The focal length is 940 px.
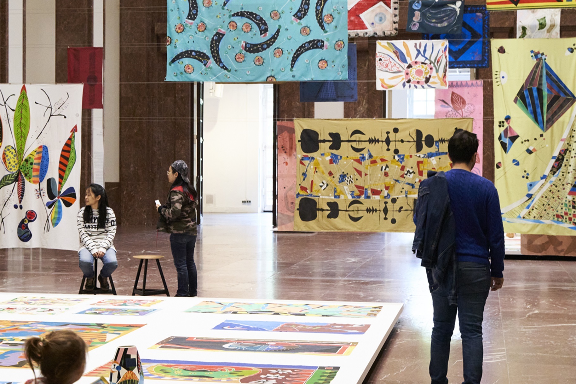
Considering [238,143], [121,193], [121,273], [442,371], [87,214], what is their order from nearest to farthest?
[442,371] → [87,214] → [121,273] → [121,193] → [238,143]

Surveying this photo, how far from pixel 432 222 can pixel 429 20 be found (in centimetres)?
963

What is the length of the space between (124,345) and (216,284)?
5.05 m

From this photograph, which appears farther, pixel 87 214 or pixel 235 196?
pixel 235 196

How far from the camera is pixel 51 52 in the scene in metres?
17.9

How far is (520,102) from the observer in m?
13.5

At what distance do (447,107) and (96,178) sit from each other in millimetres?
6436

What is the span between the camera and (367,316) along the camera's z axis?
8467mm

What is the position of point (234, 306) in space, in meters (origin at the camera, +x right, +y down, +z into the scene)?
(-0.51, 1.08, 8.81)

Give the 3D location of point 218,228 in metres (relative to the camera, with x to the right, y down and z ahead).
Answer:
(-1.57, 0.81, 21.06)

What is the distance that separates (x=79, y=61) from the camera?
15.3 metres

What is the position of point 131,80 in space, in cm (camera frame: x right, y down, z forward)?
(-344, -245, 2038)

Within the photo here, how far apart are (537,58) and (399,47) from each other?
2.20m

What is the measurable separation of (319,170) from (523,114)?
3.17 metres

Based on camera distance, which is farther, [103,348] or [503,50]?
[503,50]

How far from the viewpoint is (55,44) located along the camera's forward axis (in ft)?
52.9

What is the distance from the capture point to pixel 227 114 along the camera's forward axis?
27358 millimetres

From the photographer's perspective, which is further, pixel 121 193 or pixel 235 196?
pixel 235 196

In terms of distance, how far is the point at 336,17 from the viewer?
1400 centimetres

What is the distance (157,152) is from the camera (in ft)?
69.6

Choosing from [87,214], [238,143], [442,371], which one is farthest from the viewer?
[238,143]

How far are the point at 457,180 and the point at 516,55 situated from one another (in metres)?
8.17

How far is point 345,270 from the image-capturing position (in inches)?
520
